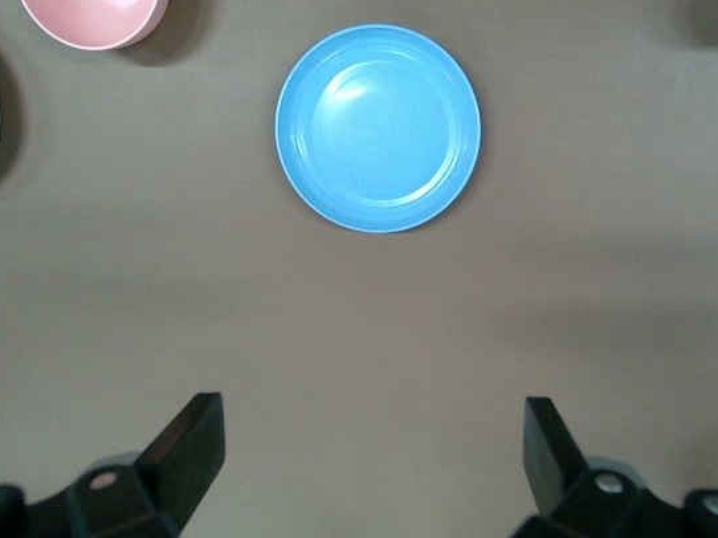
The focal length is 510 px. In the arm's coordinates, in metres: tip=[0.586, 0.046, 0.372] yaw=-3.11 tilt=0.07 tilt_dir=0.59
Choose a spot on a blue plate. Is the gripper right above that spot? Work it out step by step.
Blue plate: pixel (378, 114)
Where the gripper would land: (419, 224)
Offset right in the picture: about -0.040 m
Offset up in the picture: about 0.112 m
Picture right, in the arm's axes = (cos(yaw), sin(yaw)) = (cos(-3.11), sin(-3.11)) = (-1.000, -0.032)
Picture up, in the arm's axes = (-sin(yaw), cos(yaw)) = (0.032, -1.000)
Move = offset right * picture right + offset up * picture up = -0.040 * (-1.000, -0.032) + 0.112 * (0.032, -1.000) = (0.044, -0.111) m
Target = tip + move = (0.586, 0.046) + (0.044, -0.111) = (0.630, -0.065) m
Length of the move = sqrt(0.044^2 + (-0.111)^2) = 0.119 m
Lined up (within 0.02 m)? 0.119 >= 0.02, so no
